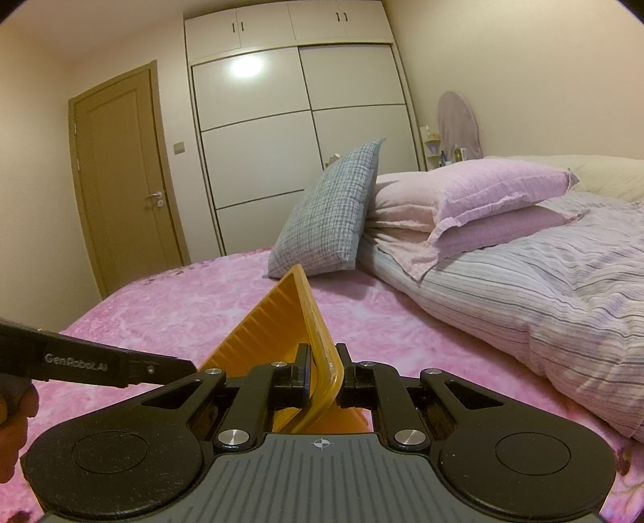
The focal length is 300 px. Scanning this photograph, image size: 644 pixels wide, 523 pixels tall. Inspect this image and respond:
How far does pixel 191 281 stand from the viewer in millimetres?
1070

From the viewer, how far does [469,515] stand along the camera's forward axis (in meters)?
0.033

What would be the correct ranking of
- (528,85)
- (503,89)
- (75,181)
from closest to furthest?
1. (528,85)
2. (503,89)
3. (75,181)

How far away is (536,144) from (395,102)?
1.404 m

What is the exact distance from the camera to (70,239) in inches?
68.23

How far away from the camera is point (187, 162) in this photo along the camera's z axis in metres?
1.997

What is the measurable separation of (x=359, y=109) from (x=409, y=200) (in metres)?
2.032

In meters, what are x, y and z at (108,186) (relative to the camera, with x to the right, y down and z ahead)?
(-1.678, -0.728, 1.872)

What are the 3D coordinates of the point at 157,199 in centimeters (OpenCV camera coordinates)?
(-124.4, -59.5, 199.8)

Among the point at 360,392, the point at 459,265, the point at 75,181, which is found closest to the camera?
the point at 360,392

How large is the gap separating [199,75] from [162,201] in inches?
41.99

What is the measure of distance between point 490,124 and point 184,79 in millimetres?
2243

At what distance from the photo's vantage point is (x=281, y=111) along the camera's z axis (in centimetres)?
205.8

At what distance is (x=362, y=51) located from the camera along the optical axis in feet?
6.711

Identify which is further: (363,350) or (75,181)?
(75,181)

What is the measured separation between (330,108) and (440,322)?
7.209ft

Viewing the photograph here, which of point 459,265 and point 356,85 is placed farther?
point 356,85

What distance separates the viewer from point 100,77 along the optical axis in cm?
161.7

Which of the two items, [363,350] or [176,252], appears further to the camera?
[176,252]

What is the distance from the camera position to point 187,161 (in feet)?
6.547

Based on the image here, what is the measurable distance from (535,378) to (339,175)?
2.132ft

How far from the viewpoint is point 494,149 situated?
1514 mm

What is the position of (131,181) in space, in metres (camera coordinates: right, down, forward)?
(-1.467, -0.746, 1.914)
